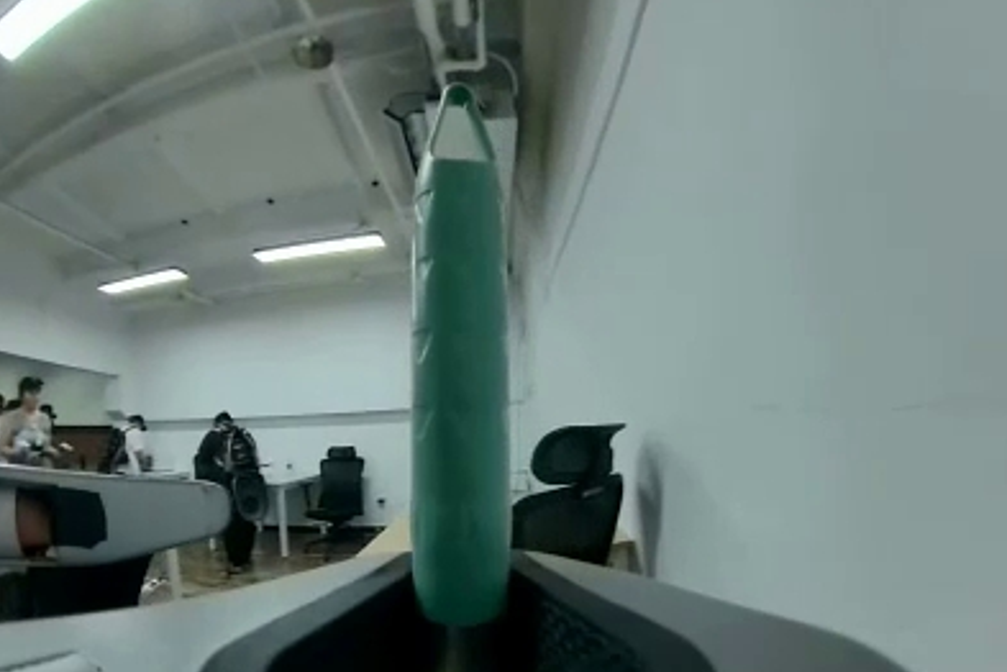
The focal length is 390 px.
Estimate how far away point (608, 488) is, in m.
1.066
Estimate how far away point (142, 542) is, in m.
0.106
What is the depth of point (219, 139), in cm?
239.2
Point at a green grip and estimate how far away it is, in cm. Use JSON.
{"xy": [459, 362], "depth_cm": 8.9}
